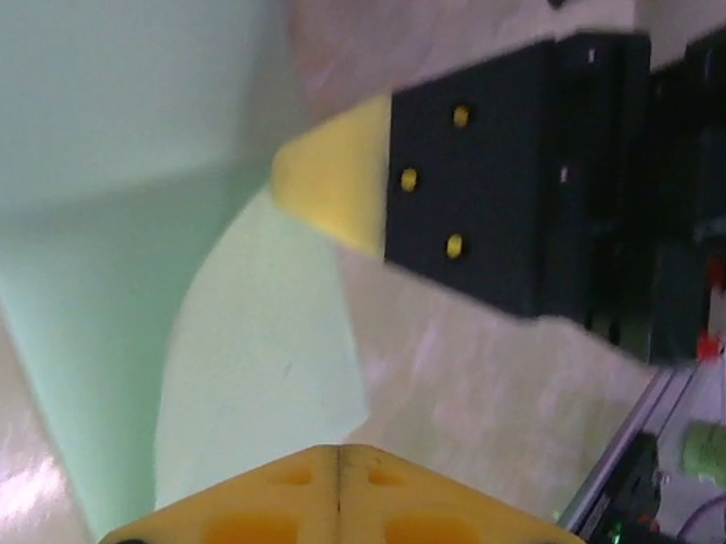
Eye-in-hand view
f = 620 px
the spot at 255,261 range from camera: 7.0 in.
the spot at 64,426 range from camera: 5.6 in.
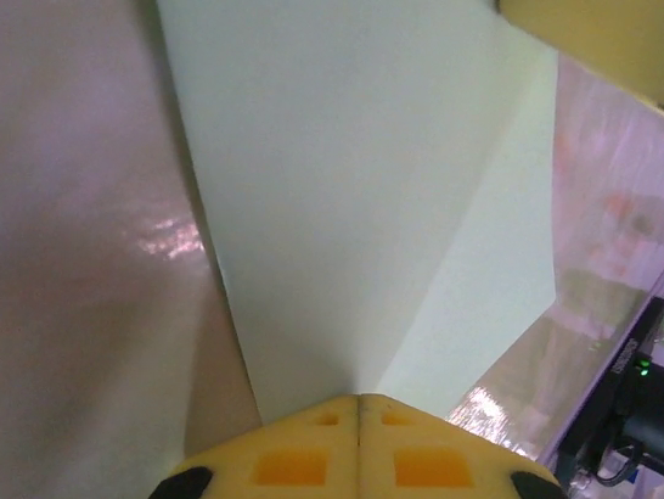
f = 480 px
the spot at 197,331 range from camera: 2.4 in.
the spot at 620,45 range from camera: 2.7 in.
